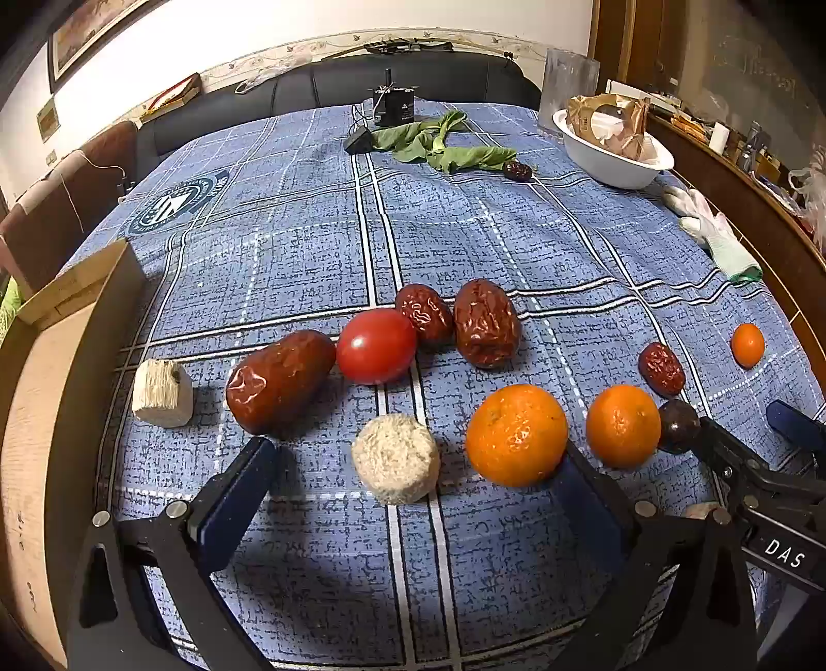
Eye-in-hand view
In a horizontally flipped copy of this photo, is the long red date located at column 279, row 381 to the right or left of the big tangerine located at column 517, row 435?
A: left B: right
Answer: B
Camera's view: is rightward or leftward the way to push the cherry tomato located at column 376, row 346 so it ends up touching the big tangerine located at column 517, row 435?
A: rightward B: leftward
Answer: A
Would the pale ribbed block located at column 163, row 394 survive a crop that discards the left half of the image?
A: no B: yes
Answer: A
